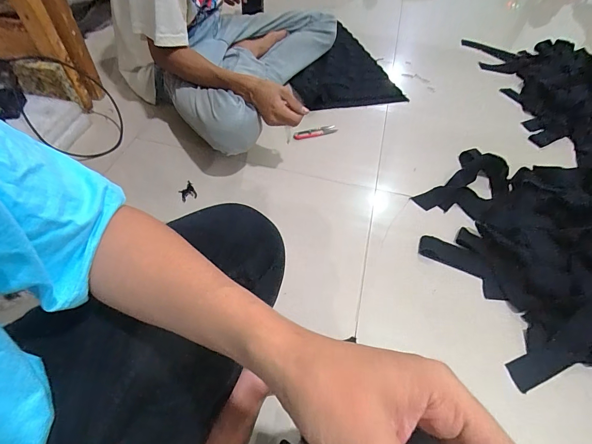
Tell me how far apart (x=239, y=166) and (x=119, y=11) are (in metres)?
0.405

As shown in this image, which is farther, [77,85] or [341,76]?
[341,76]

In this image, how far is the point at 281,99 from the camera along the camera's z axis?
25.81 inches

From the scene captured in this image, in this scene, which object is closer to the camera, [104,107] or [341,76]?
[104,107]

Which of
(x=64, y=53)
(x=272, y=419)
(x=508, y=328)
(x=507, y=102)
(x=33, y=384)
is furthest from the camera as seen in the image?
(x=507, y=102)

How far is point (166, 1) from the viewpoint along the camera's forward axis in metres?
0.622

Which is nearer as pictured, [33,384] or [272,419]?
[33,384]

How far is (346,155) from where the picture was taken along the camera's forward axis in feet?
2.721

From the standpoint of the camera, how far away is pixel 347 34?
4.024ft

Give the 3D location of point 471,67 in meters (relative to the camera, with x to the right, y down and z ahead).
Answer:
(0.598, -0.524, 1.151)

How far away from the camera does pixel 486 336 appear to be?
57.6 centimetres

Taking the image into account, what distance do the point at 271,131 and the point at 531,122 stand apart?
74.3cm

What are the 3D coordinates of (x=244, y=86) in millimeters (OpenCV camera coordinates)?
(-100, -262, 655)

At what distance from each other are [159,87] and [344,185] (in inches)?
19.49

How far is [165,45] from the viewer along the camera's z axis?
0.666m

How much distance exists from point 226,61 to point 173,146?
26.5 cm

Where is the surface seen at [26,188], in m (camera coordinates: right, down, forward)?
(-0.197, -0.025, 0.248)

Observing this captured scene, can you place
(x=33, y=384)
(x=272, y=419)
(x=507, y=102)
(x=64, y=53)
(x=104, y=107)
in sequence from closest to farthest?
(x=33, y=384) < (x=272, y=419) < (x=64, y=53) < (x=104, y=107) < (x=507, y=102)

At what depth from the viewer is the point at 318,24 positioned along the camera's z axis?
99.8 centimetres

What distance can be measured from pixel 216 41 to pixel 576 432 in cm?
105.3

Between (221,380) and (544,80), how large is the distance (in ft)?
3.986

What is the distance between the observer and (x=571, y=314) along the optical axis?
568mm

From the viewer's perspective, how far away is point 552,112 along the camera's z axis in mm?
951
